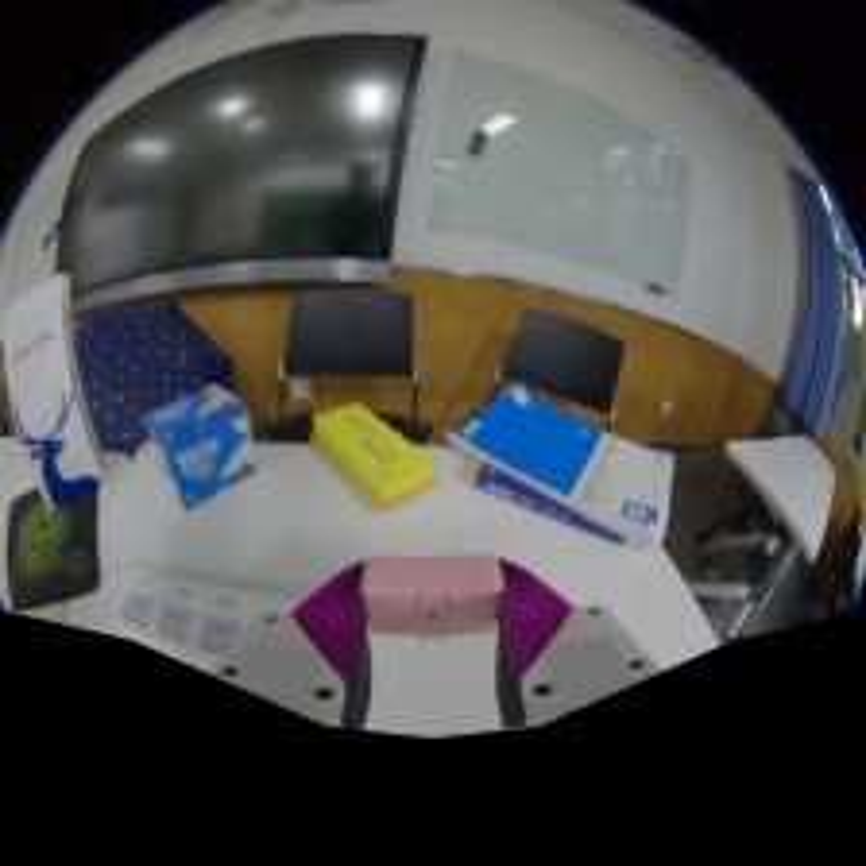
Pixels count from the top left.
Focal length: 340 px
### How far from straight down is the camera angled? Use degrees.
about 58°

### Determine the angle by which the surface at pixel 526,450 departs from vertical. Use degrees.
about 87°

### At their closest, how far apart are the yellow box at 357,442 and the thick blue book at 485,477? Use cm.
about 5.3 cm

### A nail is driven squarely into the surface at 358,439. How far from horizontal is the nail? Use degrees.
about 88°

